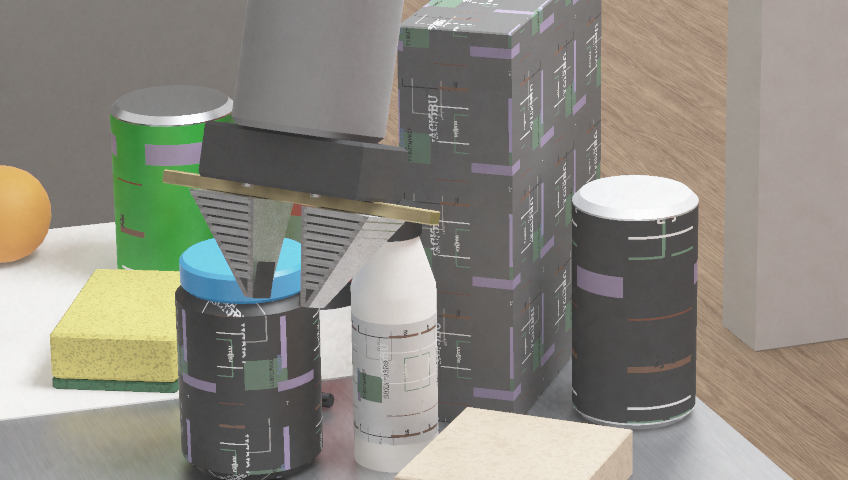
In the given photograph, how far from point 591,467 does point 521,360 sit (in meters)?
0.128

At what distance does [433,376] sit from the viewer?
5.200 feet

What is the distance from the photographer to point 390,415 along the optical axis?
1578 millimetres

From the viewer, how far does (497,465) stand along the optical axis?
5.023 feet

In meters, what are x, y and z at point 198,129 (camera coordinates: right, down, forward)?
(-0.131, -0.064, 1.811)

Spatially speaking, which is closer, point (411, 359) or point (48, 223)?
point (411, 359)

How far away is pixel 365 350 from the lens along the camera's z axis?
5.160 ft

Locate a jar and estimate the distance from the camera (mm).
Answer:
(247,369), 1555 mm

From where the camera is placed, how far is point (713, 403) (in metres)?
3.944

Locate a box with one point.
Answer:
(500, 183)

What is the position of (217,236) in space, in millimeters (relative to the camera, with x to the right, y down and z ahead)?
(-90, -2, 1362)

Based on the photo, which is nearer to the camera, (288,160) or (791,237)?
(288,160)

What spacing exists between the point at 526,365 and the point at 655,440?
8.1 centimetres

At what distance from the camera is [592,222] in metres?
1.607

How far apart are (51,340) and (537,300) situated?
0.266m

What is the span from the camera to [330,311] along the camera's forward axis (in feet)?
5.946

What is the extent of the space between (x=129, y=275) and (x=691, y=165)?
3.169 meters

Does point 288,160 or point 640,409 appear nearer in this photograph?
point 288,160

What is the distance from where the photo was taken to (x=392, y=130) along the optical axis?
16.705 ft
